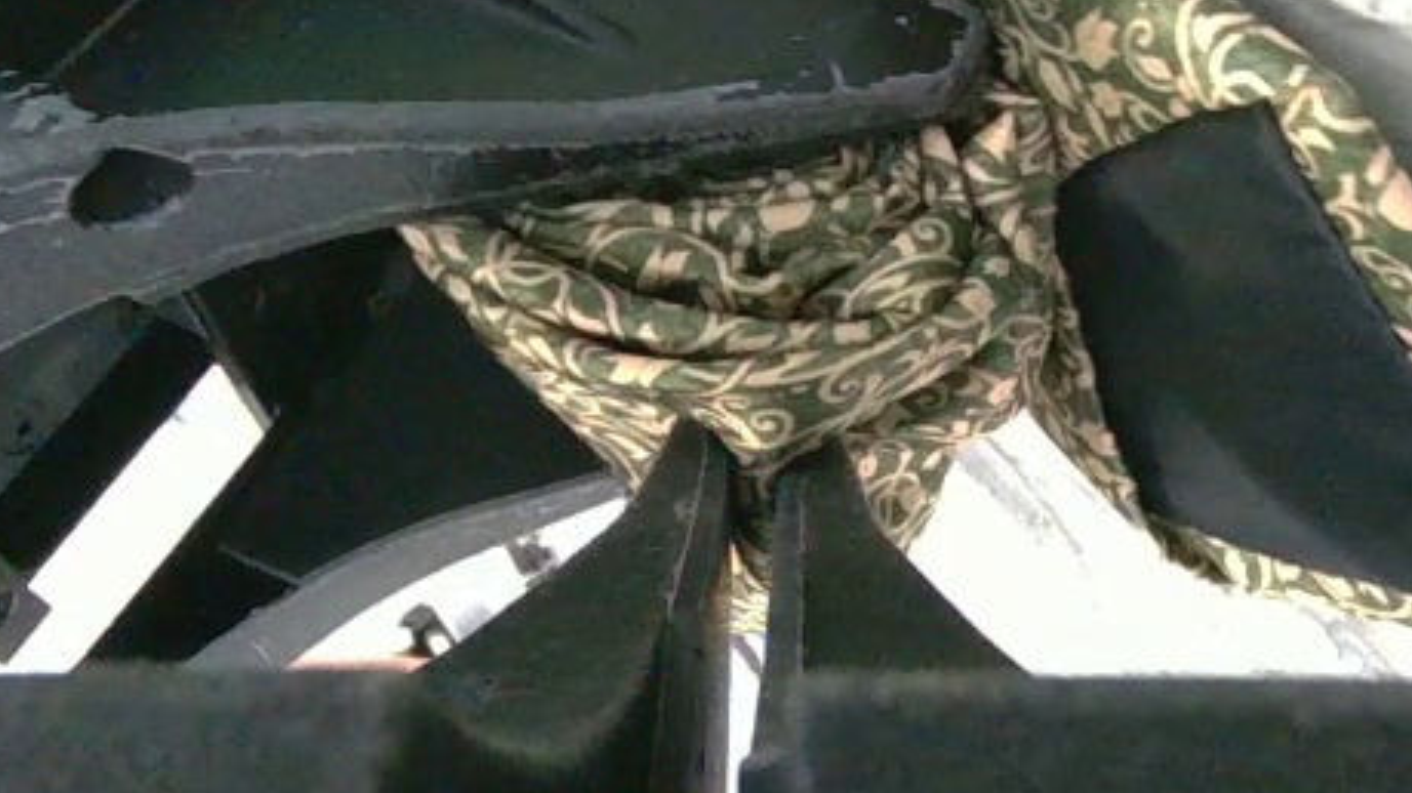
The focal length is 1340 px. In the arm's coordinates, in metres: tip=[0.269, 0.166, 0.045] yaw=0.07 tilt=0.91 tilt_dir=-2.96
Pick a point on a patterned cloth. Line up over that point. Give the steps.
Patterned cloth: at (819, 302)
Where the gripper would land: (1030, 264)
Gap right in the picture ≈ 0.003 m
Gap up in the picture ≈ 0.025 m (as if seen from straight overhead; perspective puts the point's pixel below the landing spot)
Picture right, in the arm's axes = (cos(yaw), sin(yaw)) = (cos(0.07), sin(0.07)) = (0.998, 0.070)
Picture up, in the arm's axes = (-sin(yaw), cos(yaw)) = (-0.070, 0.998)
Move = gap right * picture right + gap up * picture up = 0.003 * (0.998, 0.070) + 0.025 * (-0.070, 0.998) = (0.001, 0.025) m
New position = tip + move = (0.269, 0.166) + (0.001, 0.025) = (0.270, 0.191) m
Distance to move = sqrt(0.001^2 + 0.025^2) = 0.025 m
Already lined up (within 0.02 m)? 0.025 >= 0.02, so no
